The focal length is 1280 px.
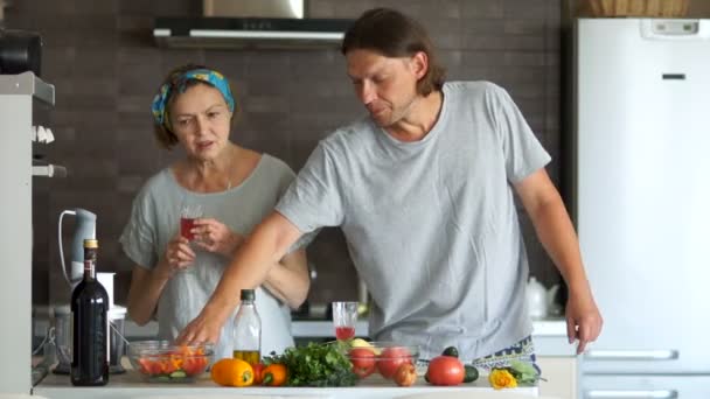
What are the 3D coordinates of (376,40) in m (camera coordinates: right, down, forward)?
(0.05, -0.35, 2.78)

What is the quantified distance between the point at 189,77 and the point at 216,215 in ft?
1.10

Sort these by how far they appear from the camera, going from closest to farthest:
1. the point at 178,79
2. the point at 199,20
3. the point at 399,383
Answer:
1. the point at 399,383
2. the point at 178,79
3. the point at 199,20

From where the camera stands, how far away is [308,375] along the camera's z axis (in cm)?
245

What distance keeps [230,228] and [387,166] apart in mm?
449

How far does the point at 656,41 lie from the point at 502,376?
2713mm

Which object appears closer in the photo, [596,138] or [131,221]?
[131,221]

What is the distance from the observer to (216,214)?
3.08m

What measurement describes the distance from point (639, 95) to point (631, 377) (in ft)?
3.49

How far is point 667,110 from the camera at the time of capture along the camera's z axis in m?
4.84

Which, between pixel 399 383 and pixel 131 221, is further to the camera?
pixel 131 221

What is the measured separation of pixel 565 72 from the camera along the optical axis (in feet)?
17.0

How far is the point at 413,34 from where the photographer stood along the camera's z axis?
2811 millimetres

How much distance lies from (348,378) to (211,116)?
2.81ft

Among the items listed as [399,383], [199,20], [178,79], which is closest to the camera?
[399,383]

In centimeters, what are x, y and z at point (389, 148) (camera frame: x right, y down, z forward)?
(8, -11, 288)

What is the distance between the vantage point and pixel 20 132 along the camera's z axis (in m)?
2.48

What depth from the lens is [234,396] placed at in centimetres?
232

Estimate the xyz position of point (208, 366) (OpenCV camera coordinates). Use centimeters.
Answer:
(-30, 34, 259)

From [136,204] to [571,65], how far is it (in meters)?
2.39

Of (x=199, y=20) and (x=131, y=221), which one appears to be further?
(x=199, y=20)

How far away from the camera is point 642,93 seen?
4844 millimetres

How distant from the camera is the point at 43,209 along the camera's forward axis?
8.77 ft
